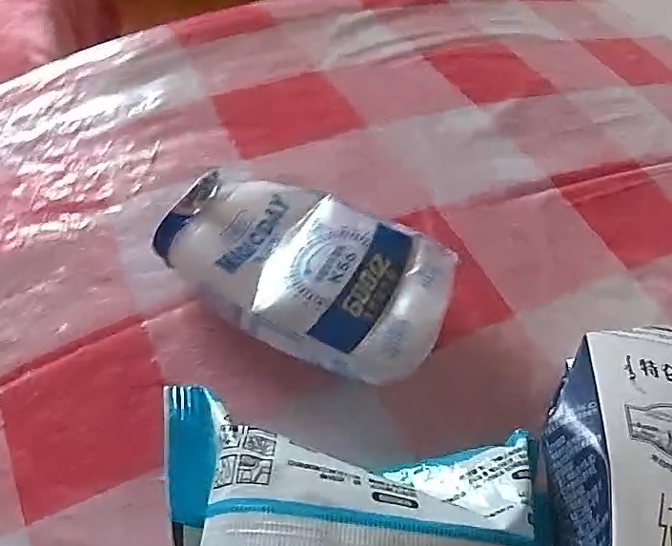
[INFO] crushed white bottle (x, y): x=313, y=283
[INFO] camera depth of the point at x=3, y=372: 17.6cm.
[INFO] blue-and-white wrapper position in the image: x=359, y=543
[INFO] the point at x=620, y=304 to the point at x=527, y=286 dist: 3.7cm.
